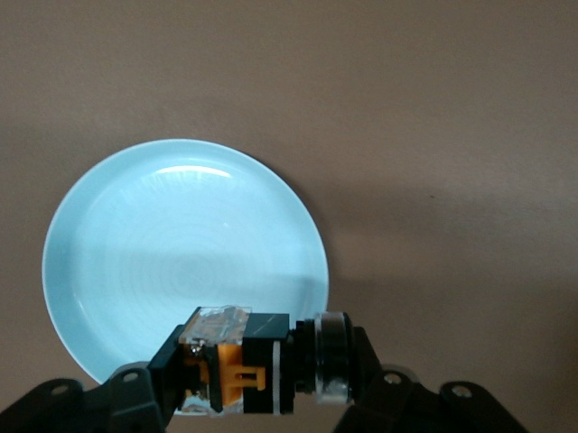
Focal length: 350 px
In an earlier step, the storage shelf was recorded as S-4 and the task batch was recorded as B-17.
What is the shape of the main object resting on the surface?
The object is round.
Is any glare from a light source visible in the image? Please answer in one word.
Yes
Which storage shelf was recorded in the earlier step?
Shelf S-4
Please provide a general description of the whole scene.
A light blue plate rests on a plain brownish surface. Black gripper parts, with an orange piece and some clear material near the middle, extend across the bottom of the view and overlap the plate's lower edge. The remainder of the surface is largely bare, with soft shadows to the right.
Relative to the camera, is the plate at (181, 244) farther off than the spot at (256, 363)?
Yes.
